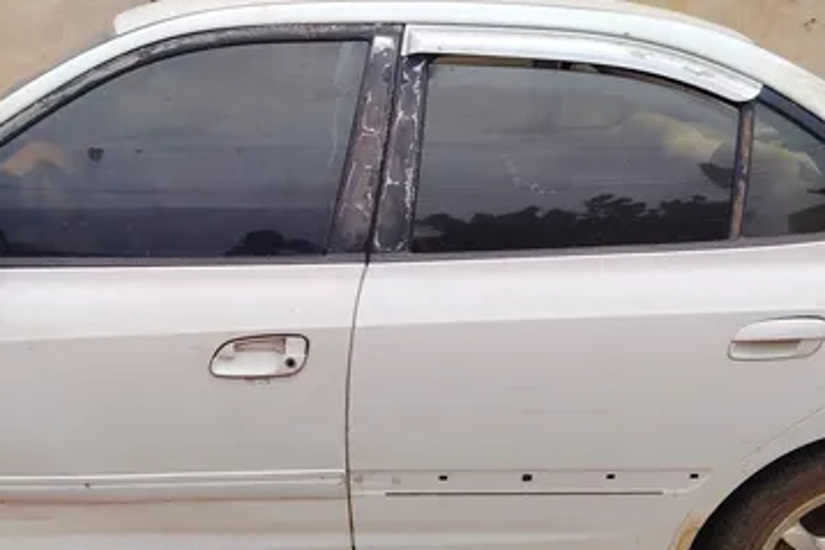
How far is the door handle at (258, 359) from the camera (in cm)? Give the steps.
Opposite edges: (210, 360), (307, 355)
True span: about 18.5 cm
Span in the image = sqrt((307 - 210)^2 + (360 - 355)^2) = 97 px
Focal length: about 1020 px
Depth = focal length * true span / span in the image = 1020 * 18.5 / 97 = 194.5 cm
